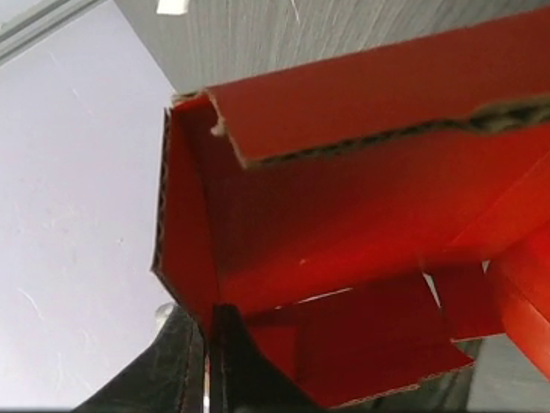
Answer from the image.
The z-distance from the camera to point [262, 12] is thirty-two centimetres.
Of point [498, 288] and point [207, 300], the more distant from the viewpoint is point [498, 288].
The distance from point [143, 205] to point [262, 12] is forty-six centimetres.
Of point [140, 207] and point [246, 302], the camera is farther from point [140, 207].
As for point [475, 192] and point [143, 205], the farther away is point [143, 205].
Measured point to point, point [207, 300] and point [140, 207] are sixty-three centimetres apart.
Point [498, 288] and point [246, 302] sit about nine centimetres from each other.
